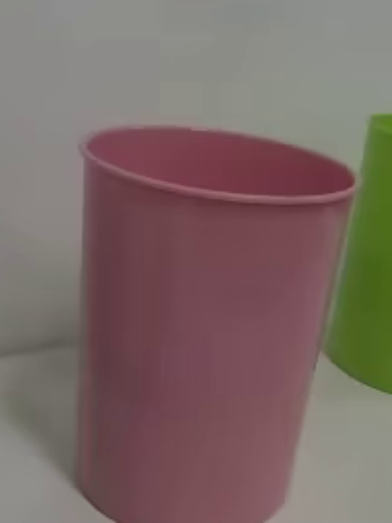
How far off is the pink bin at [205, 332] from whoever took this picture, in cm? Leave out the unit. 40.5
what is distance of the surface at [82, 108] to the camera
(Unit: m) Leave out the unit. 0.612
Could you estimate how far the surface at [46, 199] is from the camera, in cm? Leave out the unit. 62.2
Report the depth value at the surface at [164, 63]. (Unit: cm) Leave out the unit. 63.6
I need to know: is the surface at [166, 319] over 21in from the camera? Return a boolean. False
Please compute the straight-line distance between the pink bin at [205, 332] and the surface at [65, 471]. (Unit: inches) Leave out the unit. 7.1
